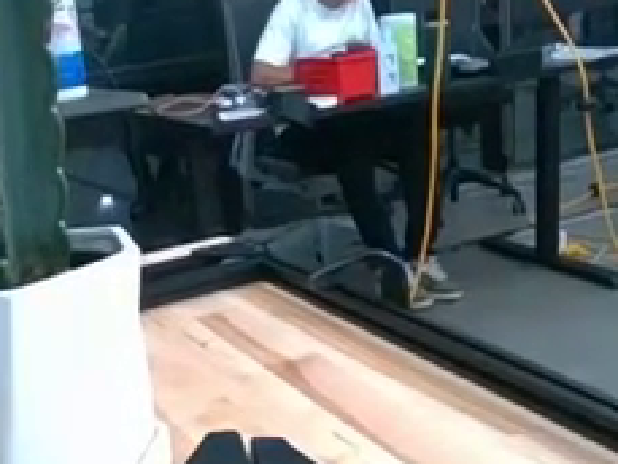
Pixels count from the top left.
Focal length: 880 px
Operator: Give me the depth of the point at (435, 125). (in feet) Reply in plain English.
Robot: Relative to the camera, the point at (435, 125) sits at a depth of 9.4 ft.
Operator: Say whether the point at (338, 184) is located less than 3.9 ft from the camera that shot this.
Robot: No.
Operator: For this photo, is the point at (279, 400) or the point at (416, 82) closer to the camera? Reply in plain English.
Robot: Between the point at (279, 400) and the point at (416, 82), the lens is nearest to the point at (279, 400).
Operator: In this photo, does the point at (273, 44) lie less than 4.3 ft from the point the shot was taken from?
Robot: No.
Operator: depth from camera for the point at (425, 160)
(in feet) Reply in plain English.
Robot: The estimated depth of the point at (425, 160) from the camera is 9.7 ft.
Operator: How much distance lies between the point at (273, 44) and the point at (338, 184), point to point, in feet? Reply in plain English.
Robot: Measured point to point, the point at (273, 44) and the point at (338, 184) are 1.8 ft apart.
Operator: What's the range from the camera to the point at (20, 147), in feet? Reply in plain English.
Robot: The estimated depth of the point at (20, 147) from the camera is 1.3 ft.
